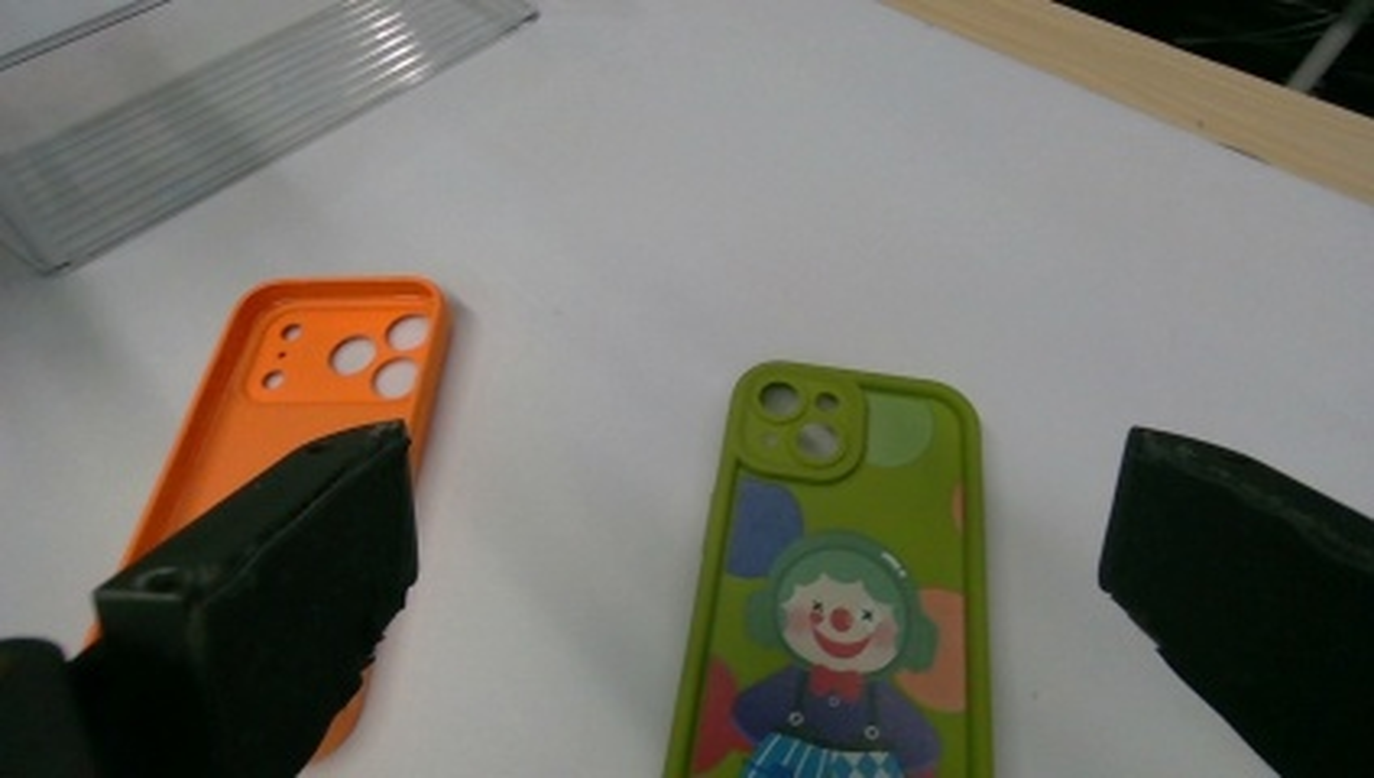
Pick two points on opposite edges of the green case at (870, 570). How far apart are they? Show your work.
True size ≈ 7.4 cm
Edges: (701, 570), (983, 570)
Apparent size = 983 − 701 = 282 px
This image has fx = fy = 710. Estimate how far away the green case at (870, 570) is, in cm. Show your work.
Depth = focal length × true size ÷ apparent size = 710 × 7.4 ÷ 282 = 18.6 cm
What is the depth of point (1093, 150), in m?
0.285
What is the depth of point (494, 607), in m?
0.197
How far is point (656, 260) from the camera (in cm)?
26.5
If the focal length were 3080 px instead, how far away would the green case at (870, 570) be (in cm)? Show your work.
Depth = focal length × true size ÷ apparent size = 3080 × 7.4 ÷ 282 = 80.8 cm
